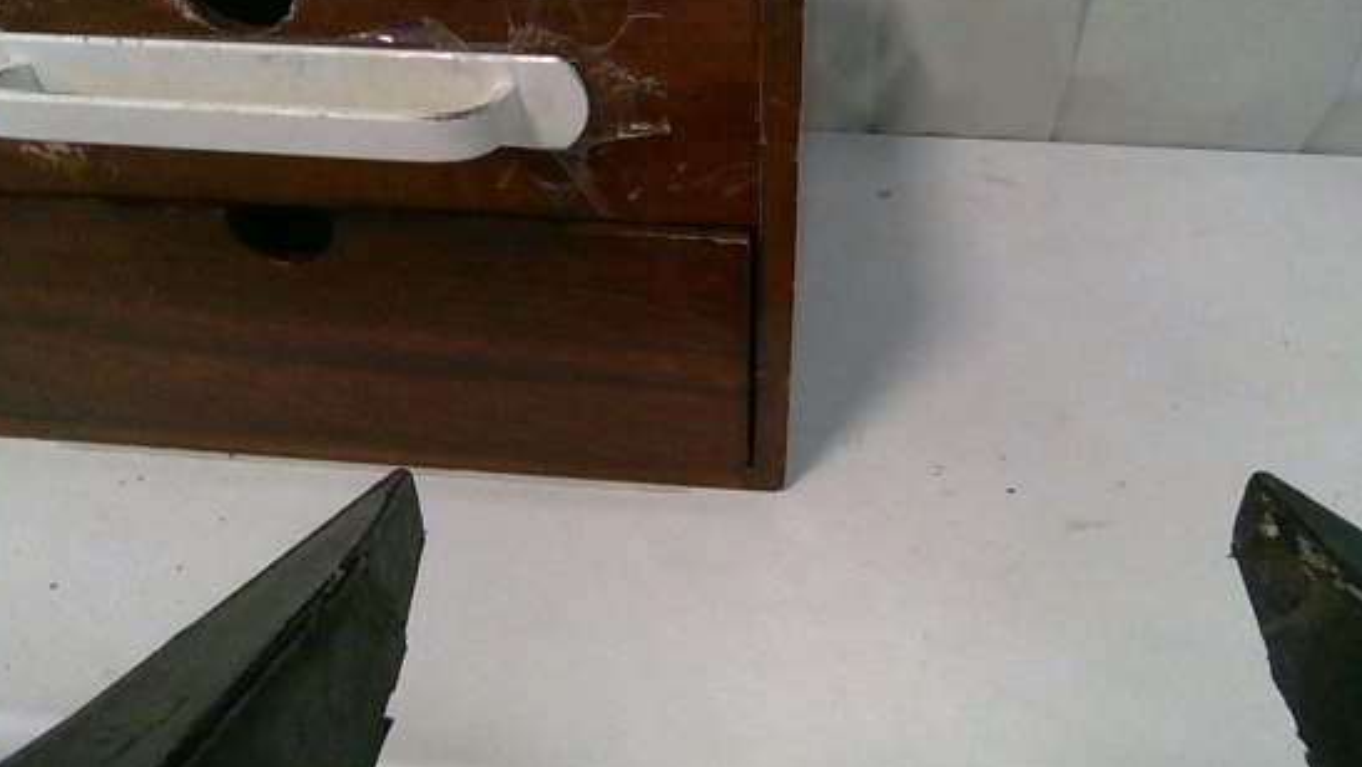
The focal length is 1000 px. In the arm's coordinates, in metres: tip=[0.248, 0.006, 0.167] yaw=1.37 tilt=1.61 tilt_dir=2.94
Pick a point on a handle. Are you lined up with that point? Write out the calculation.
Handle: pixel (270, 95)
Where the gripper would land if it went straight down: below the picture
Gap right in the picture ≈ -0.149 m
Gap up in the picture ≈ 0.211 m
Picture right, in the arm's axes = (cos(yaw), sin(yaw)) = (cos(1.37), sin(1.37)) = (0.199, 0.980)
Picture up, in the arm's axes = (-sin(yaw), cos(yaw)) = (-0.980, 0.199)
Move = gap right × picture right + gap up × picture up = -0.149 × (0.199, 0.980) + 0.211 × (-0.980, 0.199) = (-0.236, -0.104) m
New position = tip + move = (0.248, 0.006) + (-0.236, -0.104) = (0.012, -0.098) m
Length of the move = √((-0.236)² + (-0.104)²) = 0.258 m
Lined up (within 0.02 m)? 0.258 ≥ 0.02, so no
